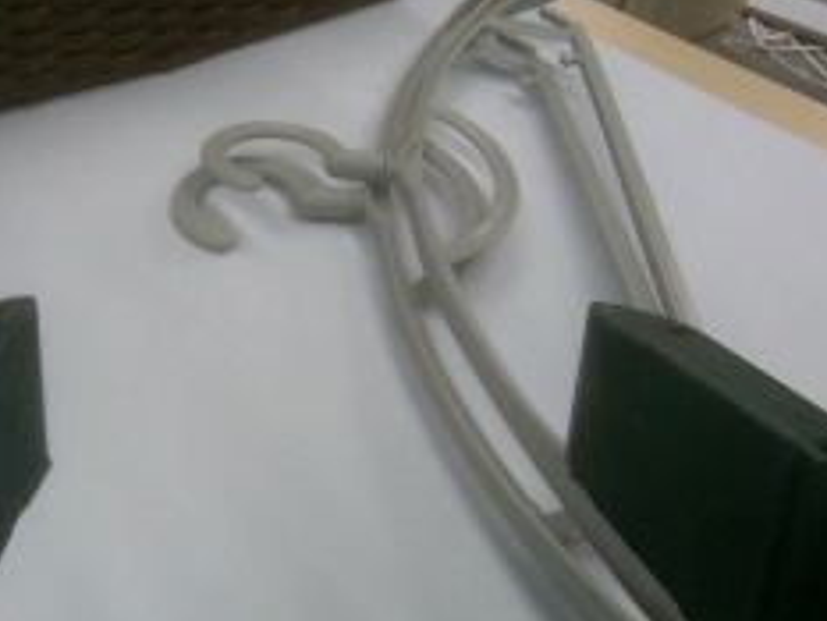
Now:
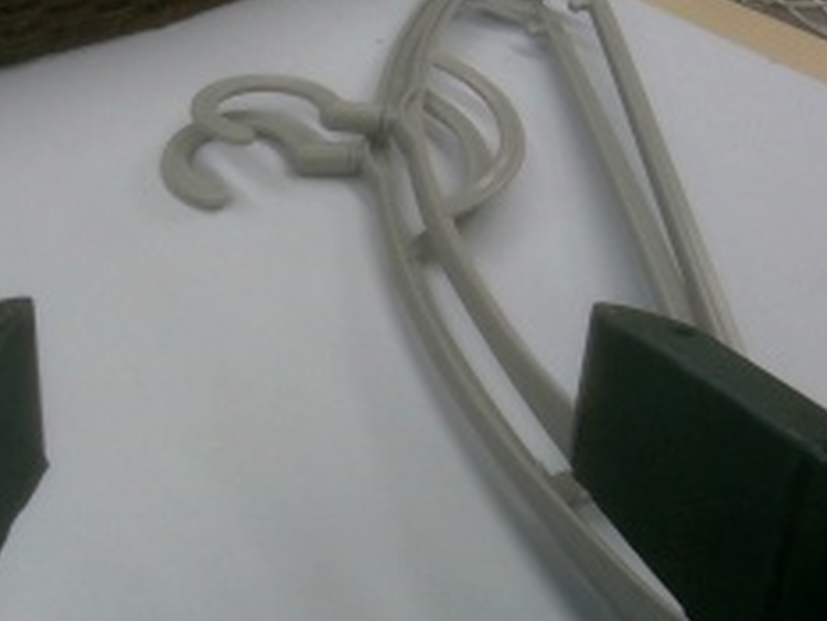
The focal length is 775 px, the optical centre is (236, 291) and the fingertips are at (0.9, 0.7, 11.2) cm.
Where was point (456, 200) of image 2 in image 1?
[454, 248]
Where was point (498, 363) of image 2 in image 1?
[495, 407]
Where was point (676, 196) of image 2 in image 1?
[661, 248]
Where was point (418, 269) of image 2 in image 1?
[417, 314]
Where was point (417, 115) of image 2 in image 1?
[417, 164]
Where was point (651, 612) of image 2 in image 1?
out of view
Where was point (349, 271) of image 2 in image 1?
[352, 314]
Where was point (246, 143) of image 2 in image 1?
[254, 189]
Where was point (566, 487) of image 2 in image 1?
[559, 527]
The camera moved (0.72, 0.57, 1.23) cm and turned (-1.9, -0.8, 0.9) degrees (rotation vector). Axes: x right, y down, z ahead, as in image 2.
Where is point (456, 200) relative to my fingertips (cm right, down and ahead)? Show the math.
Match in image 1: (454, 248)
Lens distortion: small
With the camera's turn undone = (454, 248) rotated by (1.9, 0.8, -0.9) degrees = (465, 218)
Parallax in y = 218 − 200 = 18 px
Pixels from centre = 218 − 291 = -73 px
Depth = (focal length × move down − pixels from centre × move ahead) ÷ parallax = (775 × 0.57 − (-73) × 1.23) ÷ 18 = (441.75 − (-89.79)) ÷ 18 = 531.54 ÷ 18 = 29.5 cm
Right of the camera = (x − centre x) × depth ÷ focal length = (456 − 236) × 29.5 ÷ 775 = 8.4 cm
Down from the camera = (y − centre y) × depth ÷ focal length = (200 − 291) × 29.5 ÷ 775 = -3.5 cm
Offset = (right, down, depth) − fingertips = (8.4, -3.5, 29.5) − (0.9, 0.7, 11.2) = (7.5, -4.2, 18.3) cm
Between the fingers? no
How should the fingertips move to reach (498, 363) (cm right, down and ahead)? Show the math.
Match in image 1: (495, 407)
Lens distortion: small
With the camera's turn undone = (495, 407) rotated by (1.9, 0.8, -0.9) degrees = (508, 377)
Parallax in y = 377 − 363 = 14 px
Pixels from centre = 377 − 291 = 86 px
Depth = (focal length × move down − pixels from centre × move ahead) ÷ parallax = (775 × 0.57 − 86 × 1.23) ÷ 14 = (441.75 − 105.78) ÷ 14 = 335.97 ÷ 14 = 24.0 cm
Right of the camera = (x − centre x) × depth ÷ focal length = (498 − 236) × 24.0 ÷ 775 = 8.1 cm
Down from the camera = (y − centre y) × depth ÷ focal length = (363 − 291) × 24.0 ÷ 775 = 2.2 cm
Offset = (right, down, depth) − fingertips = (8.1, 2.2, 24.0) − (0.9, 0.7, 11.2) = (7.2, 1.5, 12.8) cm
Between the fingers? no
